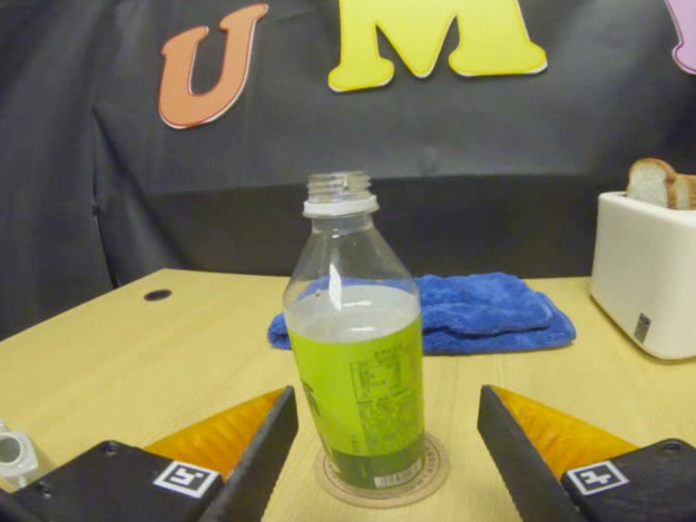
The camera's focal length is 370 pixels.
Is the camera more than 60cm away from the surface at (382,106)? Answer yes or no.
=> no
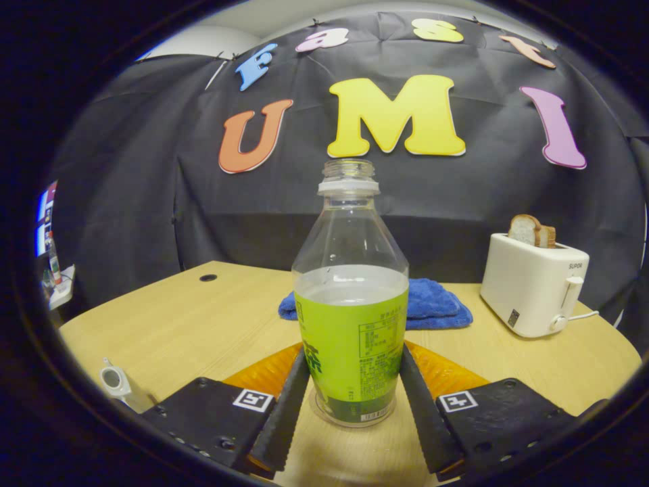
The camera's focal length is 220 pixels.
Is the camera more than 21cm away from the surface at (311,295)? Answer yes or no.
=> no
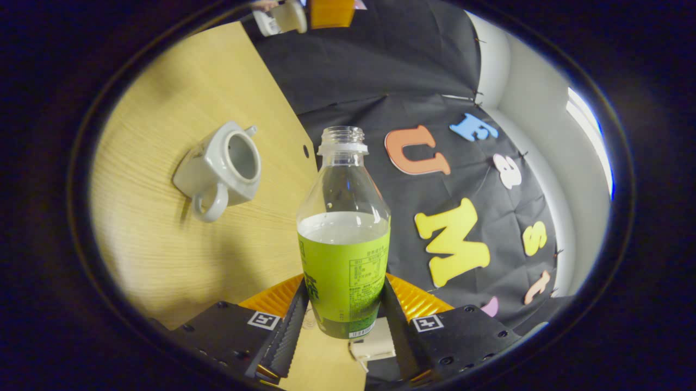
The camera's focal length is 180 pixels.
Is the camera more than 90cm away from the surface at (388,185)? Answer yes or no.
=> no
